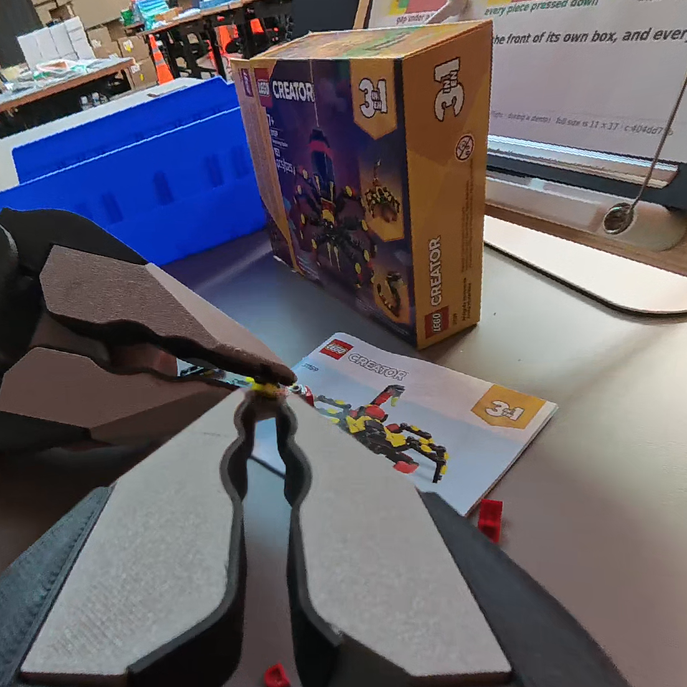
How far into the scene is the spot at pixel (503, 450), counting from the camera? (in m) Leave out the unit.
0.230
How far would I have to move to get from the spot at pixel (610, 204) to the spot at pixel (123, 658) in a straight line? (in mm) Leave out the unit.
244
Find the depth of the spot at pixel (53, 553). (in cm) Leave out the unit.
7.0
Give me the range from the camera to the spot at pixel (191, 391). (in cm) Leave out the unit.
14.9
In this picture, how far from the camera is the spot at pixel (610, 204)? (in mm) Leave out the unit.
238
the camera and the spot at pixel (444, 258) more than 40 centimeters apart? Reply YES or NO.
NO
